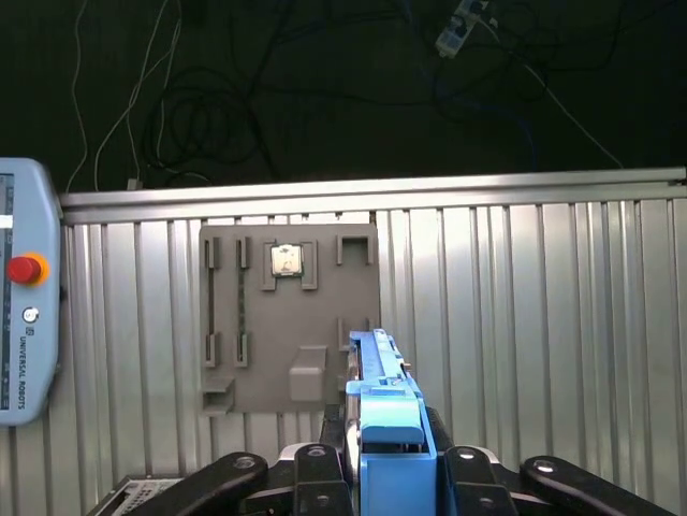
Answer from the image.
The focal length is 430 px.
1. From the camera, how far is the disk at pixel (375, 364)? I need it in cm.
16.5
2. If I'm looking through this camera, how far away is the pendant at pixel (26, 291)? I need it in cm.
46.2
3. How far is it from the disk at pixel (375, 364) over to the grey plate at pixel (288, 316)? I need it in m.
0.338
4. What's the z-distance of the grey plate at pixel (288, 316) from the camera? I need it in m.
0.493
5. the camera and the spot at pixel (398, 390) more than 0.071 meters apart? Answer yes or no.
yes
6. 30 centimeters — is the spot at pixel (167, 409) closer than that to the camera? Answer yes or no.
no
